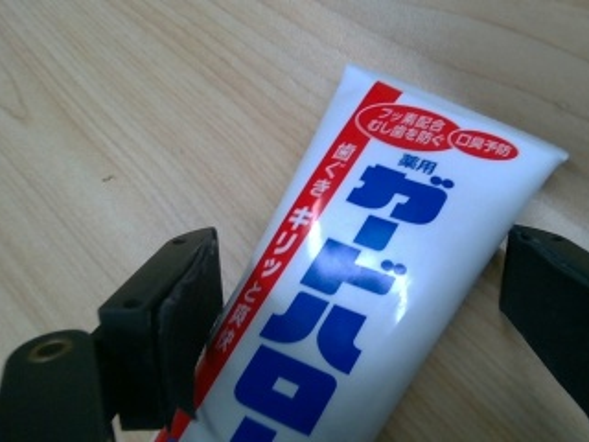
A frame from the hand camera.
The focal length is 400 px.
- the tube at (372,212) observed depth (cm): 9.4
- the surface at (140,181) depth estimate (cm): 13.2
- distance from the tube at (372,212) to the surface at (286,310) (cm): 3.0
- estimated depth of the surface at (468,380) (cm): 9.9
